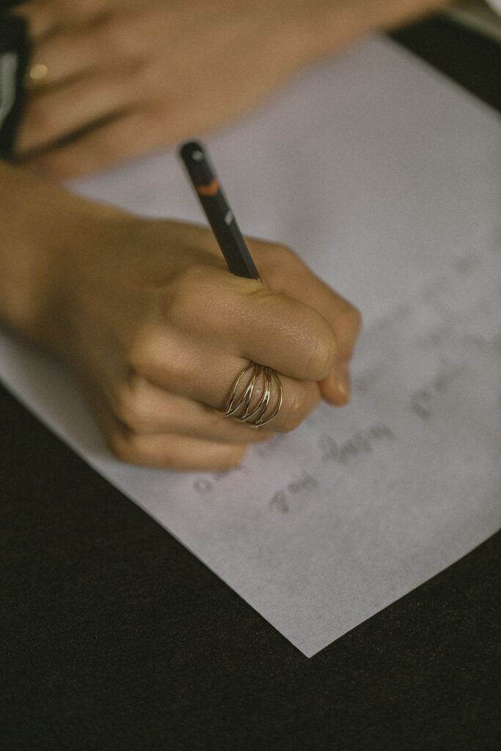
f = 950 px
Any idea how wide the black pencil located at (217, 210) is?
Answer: roughly 0.8 centimeters
